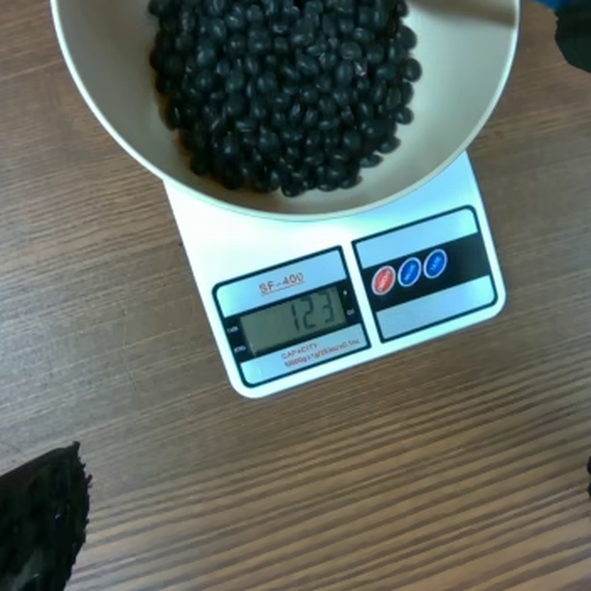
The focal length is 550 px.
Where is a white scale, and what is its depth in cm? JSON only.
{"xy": [339, 290], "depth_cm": 28.0}
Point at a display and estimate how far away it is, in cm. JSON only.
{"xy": [293, 320], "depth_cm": 27.8}
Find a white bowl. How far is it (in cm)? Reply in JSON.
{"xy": [462, 19], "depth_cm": 23.6}
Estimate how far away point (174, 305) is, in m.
0.288
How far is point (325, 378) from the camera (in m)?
0.299
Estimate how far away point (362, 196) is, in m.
0.232
